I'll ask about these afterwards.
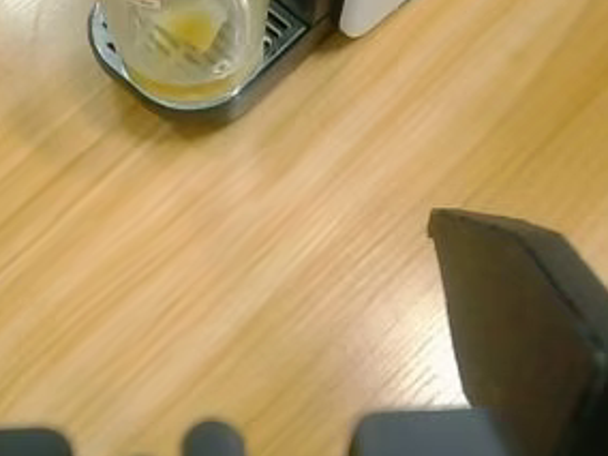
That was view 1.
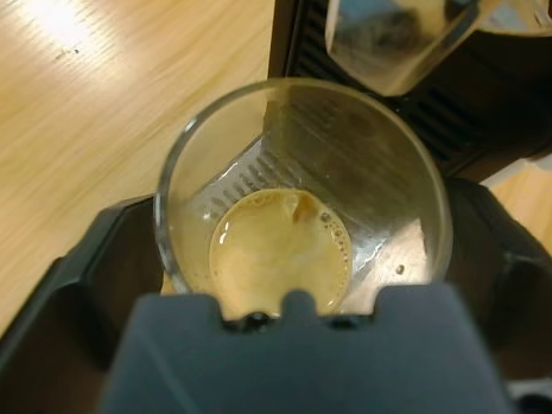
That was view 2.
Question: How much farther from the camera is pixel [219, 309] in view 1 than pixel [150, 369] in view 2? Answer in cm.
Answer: 21.8

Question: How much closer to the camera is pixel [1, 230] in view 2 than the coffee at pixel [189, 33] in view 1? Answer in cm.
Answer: 5.5

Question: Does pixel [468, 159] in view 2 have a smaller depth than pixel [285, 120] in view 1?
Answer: yes

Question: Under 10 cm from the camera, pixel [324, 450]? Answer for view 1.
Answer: no

